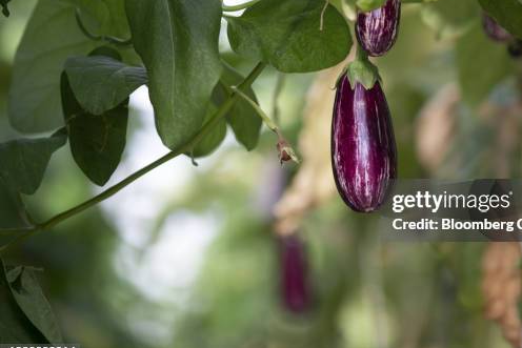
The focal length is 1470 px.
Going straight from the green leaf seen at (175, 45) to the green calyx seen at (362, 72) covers 0.16 meters.
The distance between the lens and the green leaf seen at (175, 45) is 1.20 meters.
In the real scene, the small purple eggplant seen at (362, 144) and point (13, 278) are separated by 0.34 meters, point to point.
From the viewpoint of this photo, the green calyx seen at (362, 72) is 1.23 meters away.
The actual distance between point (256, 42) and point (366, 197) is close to 0.17 meters.
